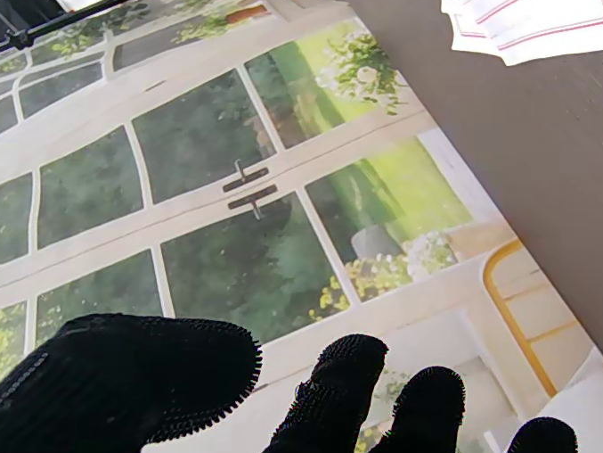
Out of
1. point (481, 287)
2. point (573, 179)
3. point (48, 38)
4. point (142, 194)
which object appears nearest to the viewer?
point (573, 179)

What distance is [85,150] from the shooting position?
846 millimetres

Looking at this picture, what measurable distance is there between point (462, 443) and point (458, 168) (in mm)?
342

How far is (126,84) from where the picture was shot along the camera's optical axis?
3.017 feet

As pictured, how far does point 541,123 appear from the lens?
39.5 centimetres

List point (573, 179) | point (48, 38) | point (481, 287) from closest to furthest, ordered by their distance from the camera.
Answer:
point (573, 179) → point (481, 287) → point (48, 38)

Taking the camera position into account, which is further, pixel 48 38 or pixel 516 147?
pixel 48 38

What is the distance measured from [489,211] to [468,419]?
255mm

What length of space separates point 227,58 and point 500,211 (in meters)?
0.55

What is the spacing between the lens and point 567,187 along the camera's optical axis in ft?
1.31

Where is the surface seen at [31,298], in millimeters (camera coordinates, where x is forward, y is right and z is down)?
(698, -367, 100)

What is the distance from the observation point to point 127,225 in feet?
2.36

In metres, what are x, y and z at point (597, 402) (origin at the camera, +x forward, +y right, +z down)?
(0.451, 0.297, 0.176)

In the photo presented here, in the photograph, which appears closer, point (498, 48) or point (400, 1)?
point (498, 48)

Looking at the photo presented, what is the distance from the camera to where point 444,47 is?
1.757 ft

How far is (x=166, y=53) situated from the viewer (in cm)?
94.4

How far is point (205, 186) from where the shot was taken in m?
0.72

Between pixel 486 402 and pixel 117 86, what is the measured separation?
31.92 inches

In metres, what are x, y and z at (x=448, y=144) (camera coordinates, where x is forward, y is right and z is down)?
(0.656, 0.201, -0.111)

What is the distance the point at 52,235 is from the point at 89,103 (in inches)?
11.06

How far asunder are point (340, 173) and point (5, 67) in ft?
2.60

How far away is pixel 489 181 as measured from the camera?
580mm

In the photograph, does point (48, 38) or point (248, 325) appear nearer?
point (248, 325)
